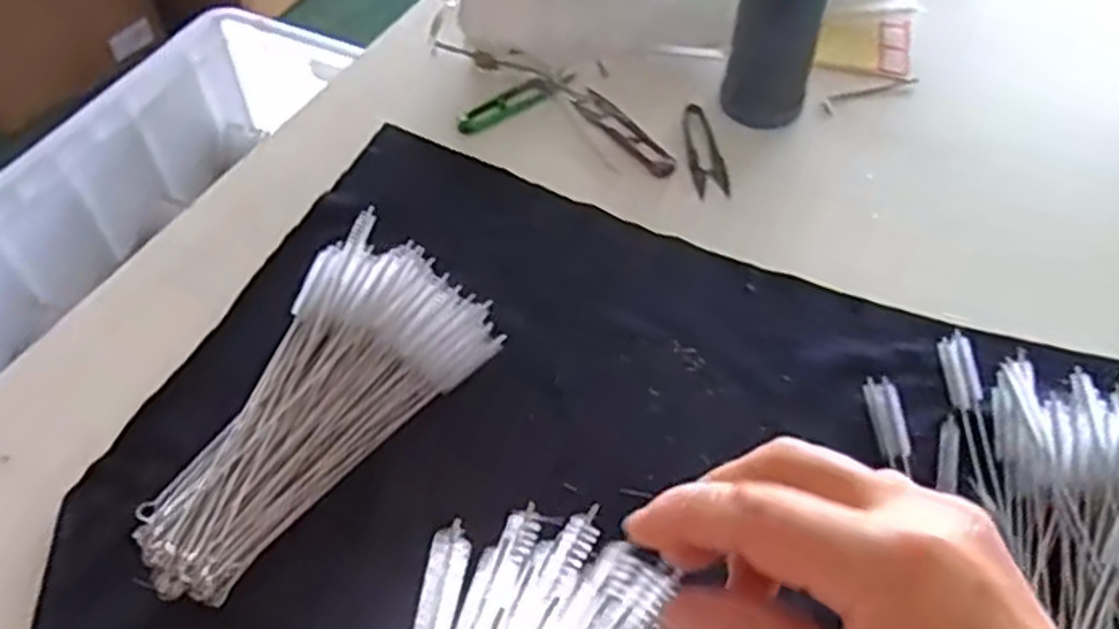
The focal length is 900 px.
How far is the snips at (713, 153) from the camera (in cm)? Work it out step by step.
Opposite edges: (697, 104), (726, 196)
True span ~ 7.8 cm
Apparent span = sqrt((726 - 697)**2 + (196 - 104)**2) = 96 px
Distance = focal length * true span / apparent span = 900 * 7.8 / 96 = 73.1 cm
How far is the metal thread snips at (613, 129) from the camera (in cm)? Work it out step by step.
Opposite edges: (569, 88), (673, 172)
True span ~ 10.9 cm
Apparent span = sqrt((673 - 569)**2 + (172 - 88)**2) = 134 px
Distance = focal length * true span / apparent span = 900 * 10.9 / 134 = 73.2 cm
